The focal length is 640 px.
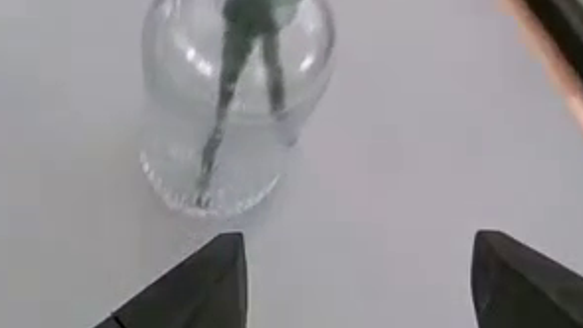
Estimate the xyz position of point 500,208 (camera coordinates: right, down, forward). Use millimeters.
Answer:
(110, 23, 332)

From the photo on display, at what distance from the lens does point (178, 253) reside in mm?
276

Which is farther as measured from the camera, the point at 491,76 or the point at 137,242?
the point at 491,76

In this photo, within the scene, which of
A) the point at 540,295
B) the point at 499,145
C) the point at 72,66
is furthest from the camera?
the point at 499,145

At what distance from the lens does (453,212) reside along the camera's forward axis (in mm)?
323

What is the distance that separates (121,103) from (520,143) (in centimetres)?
21.6

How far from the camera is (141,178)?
0.287 metres

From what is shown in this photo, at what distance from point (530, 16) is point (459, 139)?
0.115 meters

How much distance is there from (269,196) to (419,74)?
0.392 ft

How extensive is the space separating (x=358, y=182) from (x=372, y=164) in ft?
0.044

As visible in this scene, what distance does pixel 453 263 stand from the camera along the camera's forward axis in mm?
310

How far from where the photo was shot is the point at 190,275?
0.084 meters

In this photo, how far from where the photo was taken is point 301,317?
27.9cm

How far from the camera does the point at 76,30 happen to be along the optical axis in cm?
30.9

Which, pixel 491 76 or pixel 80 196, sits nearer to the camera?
pixel 80 196

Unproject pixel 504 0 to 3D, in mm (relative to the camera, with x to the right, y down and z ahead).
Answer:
(135, -103, 400)

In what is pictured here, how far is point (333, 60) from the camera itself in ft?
1.125

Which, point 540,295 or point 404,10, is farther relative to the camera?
point 404,10

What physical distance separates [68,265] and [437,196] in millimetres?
179

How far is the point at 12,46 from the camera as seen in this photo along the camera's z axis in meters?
0.296

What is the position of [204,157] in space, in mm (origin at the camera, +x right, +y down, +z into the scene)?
(-33, -3, 247)

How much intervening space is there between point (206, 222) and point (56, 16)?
0.126m

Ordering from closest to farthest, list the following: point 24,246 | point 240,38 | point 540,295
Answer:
point 540,295
point 240,38
point 24,246
